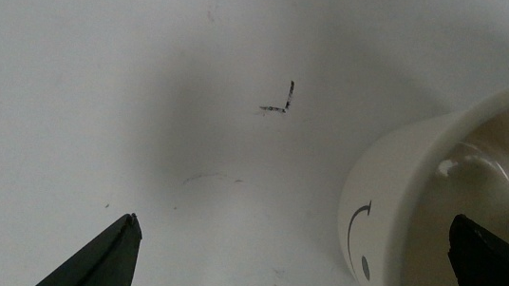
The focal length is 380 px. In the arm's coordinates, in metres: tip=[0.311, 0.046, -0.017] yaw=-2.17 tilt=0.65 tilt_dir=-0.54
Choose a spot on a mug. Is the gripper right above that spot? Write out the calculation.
Mug: at (481, 162)
Going straight down, the gripper lands at: (275, 204)
Offset right in the image ≈ 0.086 m
Offset up in the image ≈ 0.020 m
Image right, in the arm's axes = (cos(yaw), sin(yaw)) = (cos(-2.17), sin(-2.17)) = (-0.564, -0.826)
Image up, in the arm's axes = (-sin(yaw), cos(yaw)) = (0.826, -0.564)
Move = offset right × image right + offset up × image up = 0.086 × (-0.564, -0.826) + 0.020 × (0.826, -0.564) = (-0.032, -0.082) m
Target = tip + move = (0.311, 0.046) + (-0.032, -0.082) = (0.279, -0.036) m
Distance to move = √((-0.032)² + (-0.082)²) = 0.088 m
Lined up (within 0.02 m)? 0.088 ≥ 0.02, so no
